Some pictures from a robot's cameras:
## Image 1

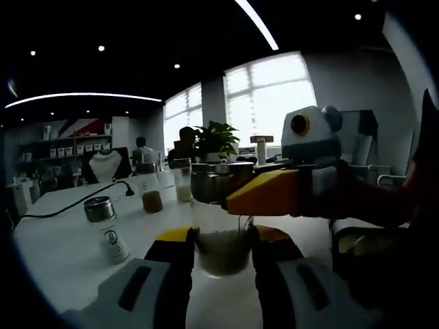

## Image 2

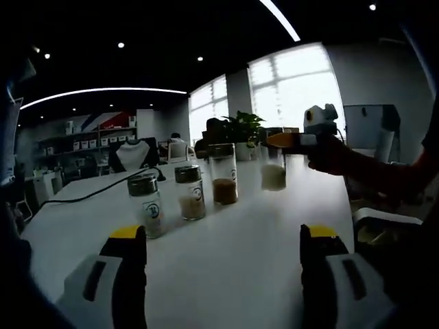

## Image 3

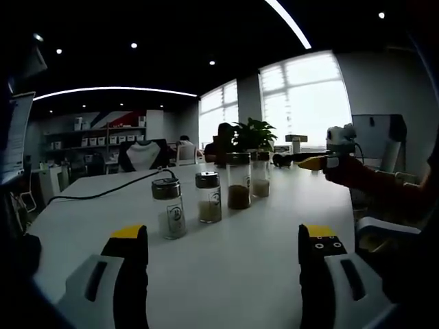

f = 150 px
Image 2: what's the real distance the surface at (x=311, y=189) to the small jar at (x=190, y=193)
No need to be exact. 0.3 metres
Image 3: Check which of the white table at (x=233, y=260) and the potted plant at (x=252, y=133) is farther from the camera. The potted plant
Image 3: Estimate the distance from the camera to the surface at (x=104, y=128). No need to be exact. 3.4 metres
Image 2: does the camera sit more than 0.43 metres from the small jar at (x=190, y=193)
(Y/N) N
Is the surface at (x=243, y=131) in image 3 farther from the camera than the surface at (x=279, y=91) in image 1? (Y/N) N
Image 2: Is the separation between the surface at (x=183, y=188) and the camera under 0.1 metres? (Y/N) N
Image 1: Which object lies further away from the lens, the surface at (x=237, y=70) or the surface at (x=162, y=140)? The surface at (x=162, y=140)
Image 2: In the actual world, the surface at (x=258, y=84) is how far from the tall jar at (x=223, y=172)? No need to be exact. 2.8 metres
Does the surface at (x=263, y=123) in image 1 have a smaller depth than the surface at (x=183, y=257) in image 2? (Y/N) N
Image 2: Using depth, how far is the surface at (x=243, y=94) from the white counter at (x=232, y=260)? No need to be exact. 3.1 metres
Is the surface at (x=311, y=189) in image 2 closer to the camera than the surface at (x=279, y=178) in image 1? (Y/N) N
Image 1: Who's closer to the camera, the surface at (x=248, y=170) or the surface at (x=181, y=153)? The surface at (x=248, y=170)
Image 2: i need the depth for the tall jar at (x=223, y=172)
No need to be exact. 0.3 metres
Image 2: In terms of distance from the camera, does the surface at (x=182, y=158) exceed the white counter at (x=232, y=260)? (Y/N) Y
